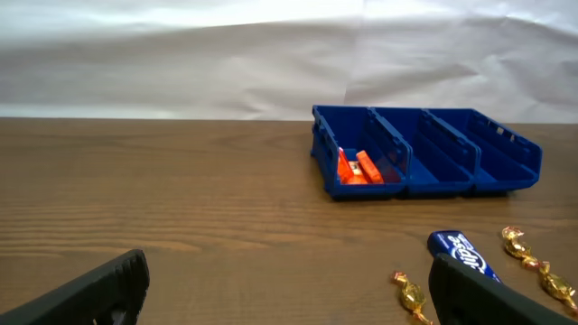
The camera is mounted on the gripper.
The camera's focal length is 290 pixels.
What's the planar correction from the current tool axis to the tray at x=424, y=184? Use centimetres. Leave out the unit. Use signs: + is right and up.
+17.5, -12.9
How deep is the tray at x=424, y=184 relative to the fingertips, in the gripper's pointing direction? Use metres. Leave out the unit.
0.282
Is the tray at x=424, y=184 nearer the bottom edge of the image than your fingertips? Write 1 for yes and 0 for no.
0
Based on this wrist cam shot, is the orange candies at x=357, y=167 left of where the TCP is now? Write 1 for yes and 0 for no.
0
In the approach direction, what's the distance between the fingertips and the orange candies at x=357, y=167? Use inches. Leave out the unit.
13.0
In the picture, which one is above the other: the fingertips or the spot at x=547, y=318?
the fingertips
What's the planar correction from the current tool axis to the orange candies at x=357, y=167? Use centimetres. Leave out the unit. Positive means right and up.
+9.1, -13.0
